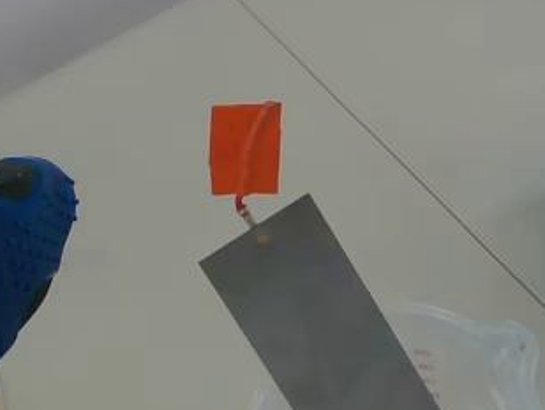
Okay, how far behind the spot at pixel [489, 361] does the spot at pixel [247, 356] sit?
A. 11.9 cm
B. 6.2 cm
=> A.
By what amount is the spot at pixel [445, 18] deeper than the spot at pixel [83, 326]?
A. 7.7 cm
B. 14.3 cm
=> A.
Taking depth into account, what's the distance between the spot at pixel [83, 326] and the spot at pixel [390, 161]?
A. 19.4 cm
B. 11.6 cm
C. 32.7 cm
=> A.
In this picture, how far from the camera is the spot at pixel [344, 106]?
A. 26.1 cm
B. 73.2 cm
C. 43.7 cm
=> C.
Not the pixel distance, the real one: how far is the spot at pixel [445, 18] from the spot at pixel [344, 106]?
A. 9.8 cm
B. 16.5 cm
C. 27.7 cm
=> A.
